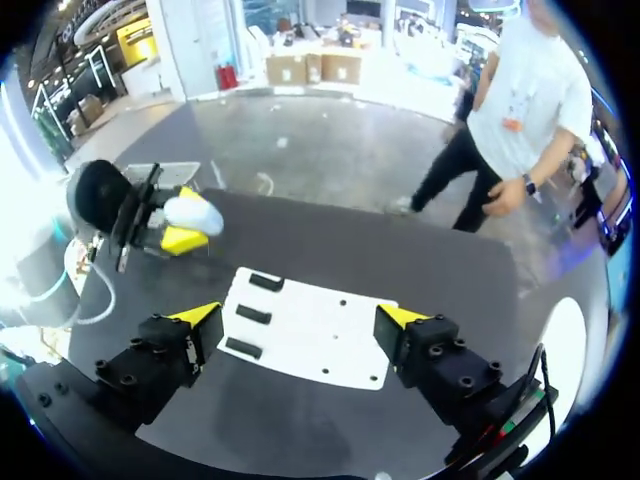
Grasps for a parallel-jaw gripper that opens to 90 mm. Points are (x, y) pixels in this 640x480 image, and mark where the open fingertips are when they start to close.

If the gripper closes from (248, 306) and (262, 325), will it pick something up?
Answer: No

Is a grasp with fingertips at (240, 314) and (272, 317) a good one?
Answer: No

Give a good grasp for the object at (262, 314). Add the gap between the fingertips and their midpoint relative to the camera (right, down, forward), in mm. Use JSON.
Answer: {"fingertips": [[252, 327], [258, 304]], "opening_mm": 42, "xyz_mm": [-87, 137, 327]}

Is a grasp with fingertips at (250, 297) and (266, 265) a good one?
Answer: Yes

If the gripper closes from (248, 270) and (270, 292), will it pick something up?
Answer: No

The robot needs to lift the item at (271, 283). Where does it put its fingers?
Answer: [[253, 296], [264, 266]]

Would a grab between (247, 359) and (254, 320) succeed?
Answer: No

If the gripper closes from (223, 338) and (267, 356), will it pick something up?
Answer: Yes

